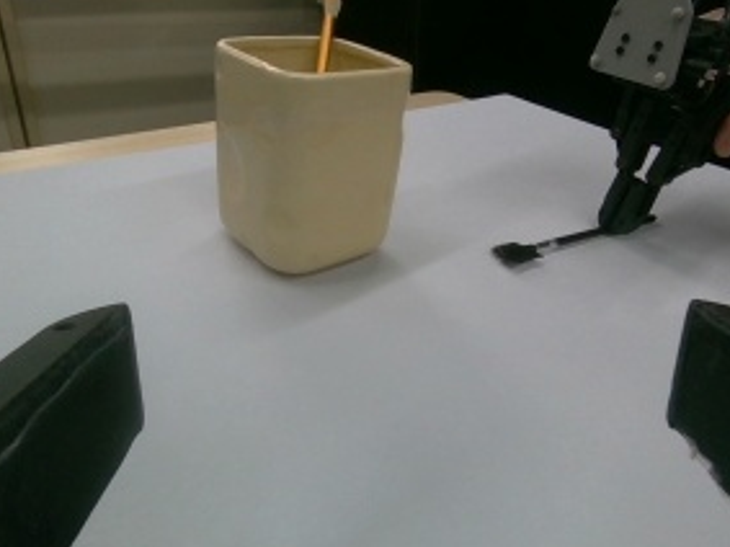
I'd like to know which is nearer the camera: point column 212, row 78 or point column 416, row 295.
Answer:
Point column 416, row 295.
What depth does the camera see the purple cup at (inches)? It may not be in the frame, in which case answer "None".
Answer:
None
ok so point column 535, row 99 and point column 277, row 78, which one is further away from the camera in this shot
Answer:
Point column 535, row 99.
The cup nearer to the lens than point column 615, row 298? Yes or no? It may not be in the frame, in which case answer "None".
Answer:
Yes.
